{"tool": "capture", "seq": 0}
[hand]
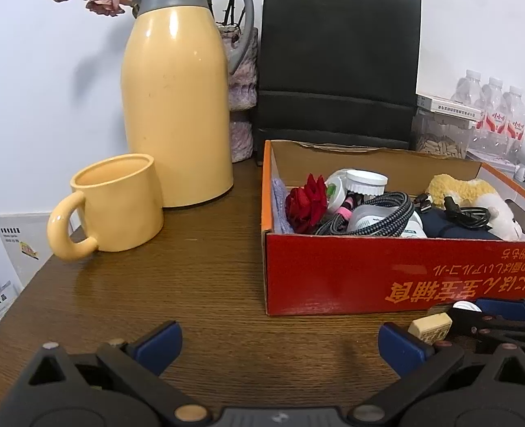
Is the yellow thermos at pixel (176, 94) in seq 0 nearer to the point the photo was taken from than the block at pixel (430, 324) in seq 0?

no

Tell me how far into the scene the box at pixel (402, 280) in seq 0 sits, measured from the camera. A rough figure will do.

about 0.19 m

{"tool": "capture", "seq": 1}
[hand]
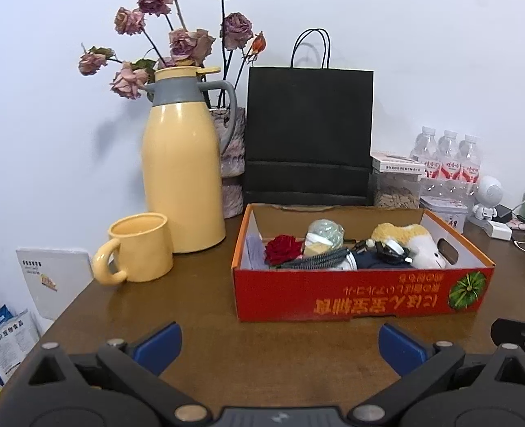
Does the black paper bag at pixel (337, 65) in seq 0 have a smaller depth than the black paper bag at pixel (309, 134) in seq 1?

yes

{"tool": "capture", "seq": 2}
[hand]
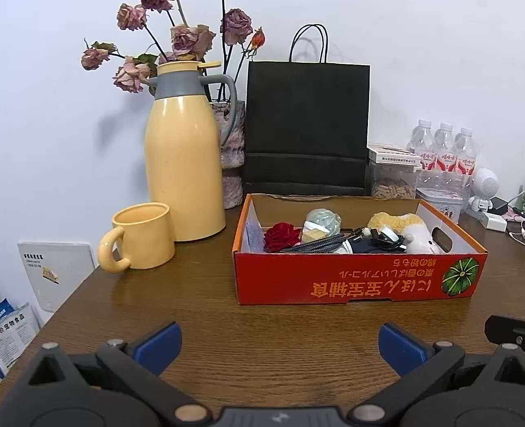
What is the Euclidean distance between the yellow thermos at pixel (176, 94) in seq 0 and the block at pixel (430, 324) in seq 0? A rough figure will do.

about 0.33 m

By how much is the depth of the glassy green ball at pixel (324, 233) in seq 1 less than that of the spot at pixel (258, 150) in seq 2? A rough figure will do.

0.20 m

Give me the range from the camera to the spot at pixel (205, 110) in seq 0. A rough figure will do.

about 0.34 m

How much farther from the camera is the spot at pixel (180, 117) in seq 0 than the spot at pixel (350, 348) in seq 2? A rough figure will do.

0.05 m

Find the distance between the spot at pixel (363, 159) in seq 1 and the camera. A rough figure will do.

about 0.58 m

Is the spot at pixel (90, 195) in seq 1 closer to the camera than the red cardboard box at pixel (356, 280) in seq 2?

no

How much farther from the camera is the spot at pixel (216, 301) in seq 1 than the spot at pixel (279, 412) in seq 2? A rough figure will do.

0.32 m

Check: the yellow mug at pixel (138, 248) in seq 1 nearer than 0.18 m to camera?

no

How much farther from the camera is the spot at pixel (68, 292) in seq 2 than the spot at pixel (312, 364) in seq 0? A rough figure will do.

0.79 m

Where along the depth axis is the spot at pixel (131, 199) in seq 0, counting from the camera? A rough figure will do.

about 0.28 m

